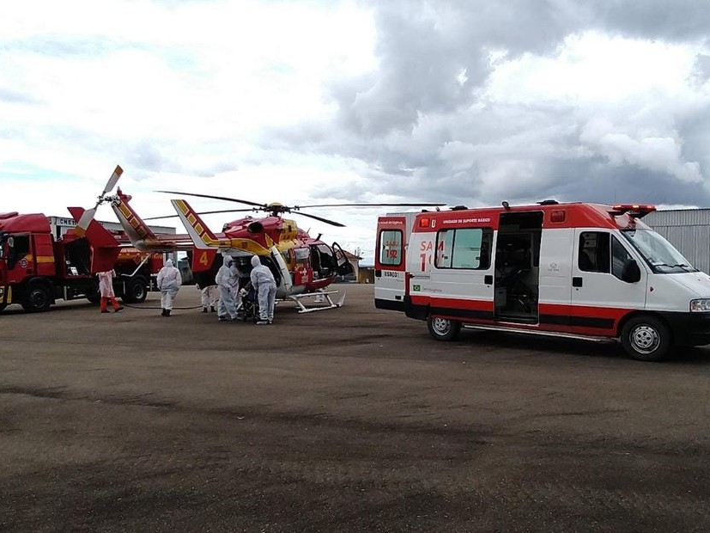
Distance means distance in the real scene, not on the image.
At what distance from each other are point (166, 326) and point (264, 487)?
11284 mm

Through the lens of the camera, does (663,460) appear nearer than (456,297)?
Yes

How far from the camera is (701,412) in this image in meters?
6.37

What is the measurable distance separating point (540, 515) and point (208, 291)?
1562cm

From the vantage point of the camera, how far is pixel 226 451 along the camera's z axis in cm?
521

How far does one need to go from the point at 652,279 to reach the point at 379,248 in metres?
6.96

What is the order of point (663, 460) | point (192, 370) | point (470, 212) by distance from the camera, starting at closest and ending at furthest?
1. point (663, 460)
2. point (192, 370)
3. point (470, 212)

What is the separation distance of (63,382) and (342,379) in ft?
12.5

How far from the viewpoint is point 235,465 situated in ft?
16.0

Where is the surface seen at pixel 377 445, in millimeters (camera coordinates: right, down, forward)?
(194, 1567, 5335)

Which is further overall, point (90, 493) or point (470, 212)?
point (470, 212)

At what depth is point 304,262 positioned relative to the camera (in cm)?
1815

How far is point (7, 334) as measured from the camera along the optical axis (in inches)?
531

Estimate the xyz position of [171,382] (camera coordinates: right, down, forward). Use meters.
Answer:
(-2.46, 1.56, 8.07)

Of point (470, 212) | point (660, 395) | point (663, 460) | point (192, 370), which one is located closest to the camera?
point (663, 460)

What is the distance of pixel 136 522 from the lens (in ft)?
12.7

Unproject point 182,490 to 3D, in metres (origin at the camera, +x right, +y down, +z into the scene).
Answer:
(-1.25, 1.62, 4.37)

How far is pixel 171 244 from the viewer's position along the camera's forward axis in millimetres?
17763

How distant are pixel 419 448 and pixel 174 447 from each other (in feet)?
7.06

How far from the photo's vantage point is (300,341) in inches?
471

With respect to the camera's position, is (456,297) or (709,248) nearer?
(456,297)

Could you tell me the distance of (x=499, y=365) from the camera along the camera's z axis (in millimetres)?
9070

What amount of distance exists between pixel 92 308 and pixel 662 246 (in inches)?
709
